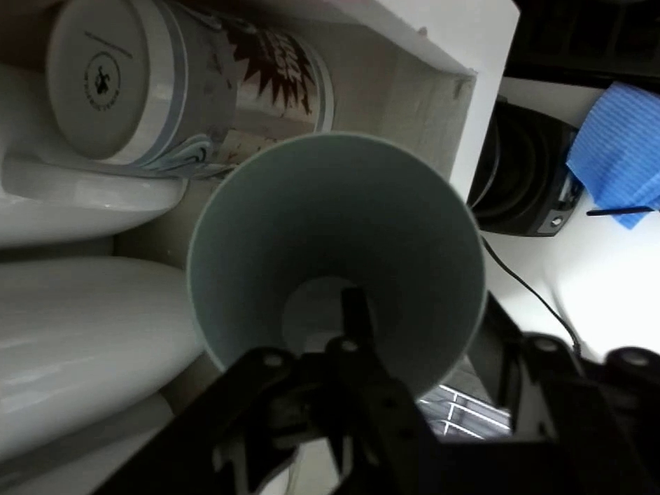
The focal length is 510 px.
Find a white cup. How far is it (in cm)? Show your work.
Location: (70, 338)
Endpoints: (57, 259), (71, 431)
Size in pixels = √((71 - 57)² + (431 - 259)²) = 173 px
Physical size ≈ 8.8 cm
Distance = focal length · physical size / size in pixels = 510 · 8.8 / 173 = 25.9 cm
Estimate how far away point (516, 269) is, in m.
0.72
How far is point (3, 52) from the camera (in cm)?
27.1
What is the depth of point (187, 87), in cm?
20.1
